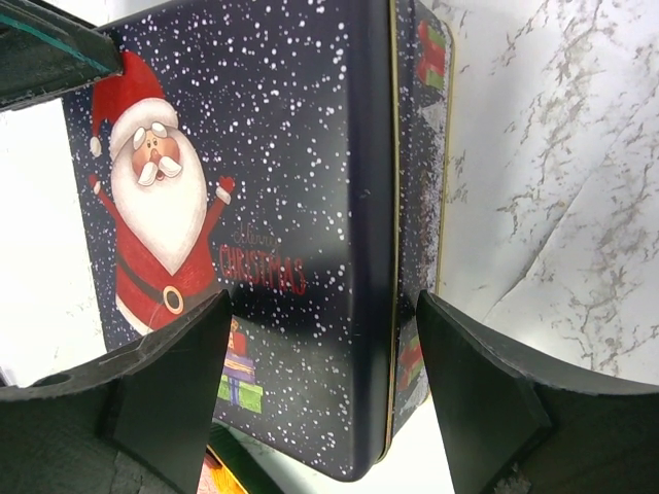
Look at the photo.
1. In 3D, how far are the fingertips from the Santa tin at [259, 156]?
5.7 cm
